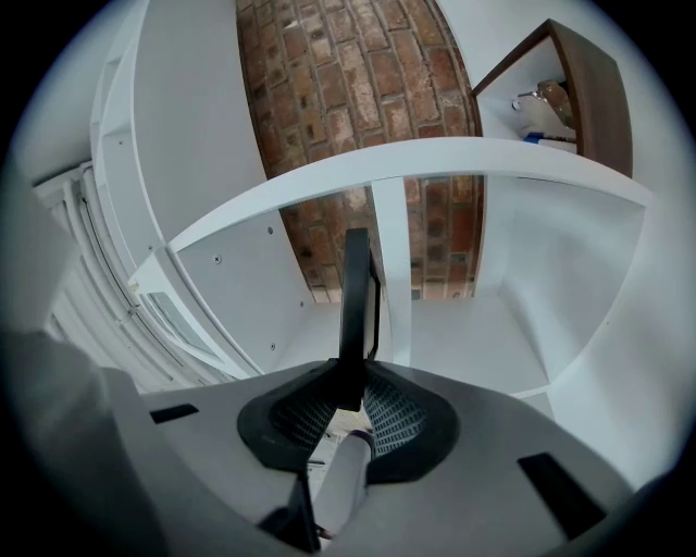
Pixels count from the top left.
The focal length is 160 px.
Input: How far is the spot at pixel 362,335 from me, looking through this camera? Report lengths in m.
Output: 0.105 metres
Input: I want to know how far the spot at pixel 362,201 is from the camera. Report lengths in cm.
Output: 35.2 centimetres
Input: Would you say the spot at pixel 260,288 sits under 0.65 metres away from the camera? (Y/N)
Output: Y
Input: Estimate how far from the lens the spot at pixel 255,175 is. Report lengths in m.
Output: 0.275 metres
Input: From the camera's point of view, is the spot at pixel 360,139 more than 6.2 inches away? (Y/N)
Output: Y
